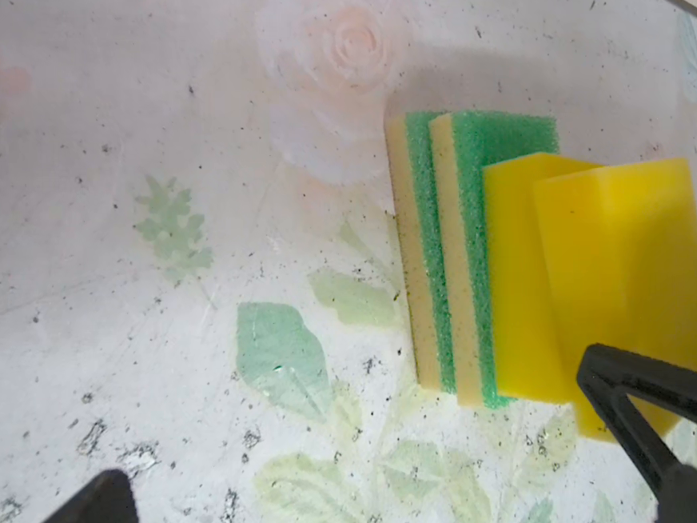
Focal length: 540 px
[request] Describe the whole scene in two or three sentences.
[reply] Several sponges lean together in a row on a pale, worn surface with a faded floral and leaf print. Some are cream with green scouring sides, and others are bright yellow. Dark gripper fingers show at the lower edges of the view.
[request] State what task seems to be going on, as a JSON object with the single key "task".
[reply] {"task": "handling or arranging sponges on a table"}
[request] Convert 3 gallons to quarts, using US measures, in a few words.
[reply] 12 quarts
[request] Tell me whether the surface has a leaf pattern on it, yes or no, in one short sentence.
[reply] Yes, the surface is decorated with leaves.
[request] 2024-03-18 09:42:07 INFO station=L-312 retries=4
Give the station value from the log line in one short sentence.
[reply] The station is L-312.
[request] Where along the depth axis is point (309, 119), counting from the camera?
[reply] 8.7 inches
